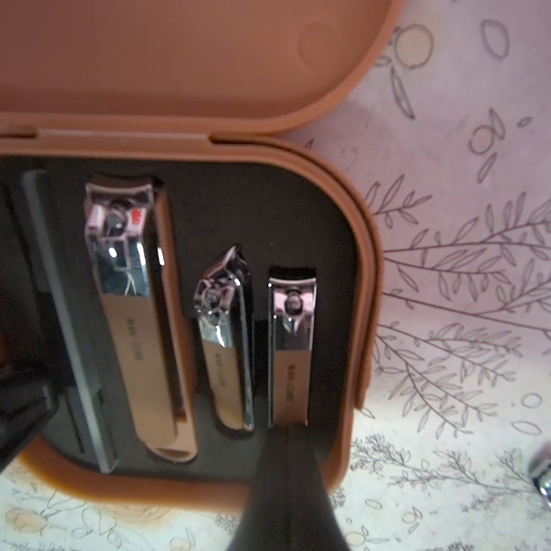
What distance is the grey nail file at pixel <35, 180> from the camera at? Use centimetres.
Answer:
7.1 cm
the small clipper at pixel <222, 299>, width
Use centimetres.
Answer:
1.4 cm
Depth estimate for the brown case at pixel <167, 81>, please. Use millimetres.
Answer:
69 mm
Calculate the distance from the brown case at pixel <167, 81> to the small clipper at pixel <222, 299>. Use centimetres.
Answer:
4.8 cm
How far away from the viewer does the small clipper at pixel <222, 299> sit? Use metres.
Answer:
0.079 m
